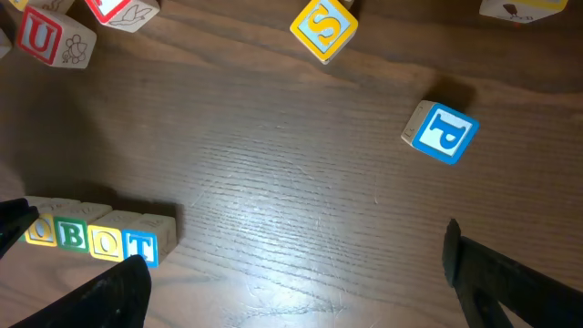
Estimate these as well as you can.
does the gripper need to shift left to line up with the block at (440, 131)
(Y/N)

N

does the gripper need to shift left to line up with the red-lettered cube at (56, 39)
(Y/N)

Y

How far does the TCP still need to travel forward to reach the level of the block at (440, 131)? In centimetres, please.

Around 9.7 centimetres to go.

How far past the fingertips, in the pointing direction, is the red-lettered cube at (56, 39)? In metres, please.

About 0.139 metres.

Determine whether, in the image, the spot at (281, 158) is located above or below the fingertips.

In the image, the spot at (281, 158) is above the fingertips.

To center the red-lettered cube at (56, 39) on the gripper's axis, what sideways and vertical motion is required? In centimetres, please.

It's 15.6 centimetres to the left and 6.5 centimetres up.

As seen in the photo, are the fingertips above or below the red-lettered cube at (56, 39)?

In the photo, the fingertips are below the red-lettered cube at (56, 39).

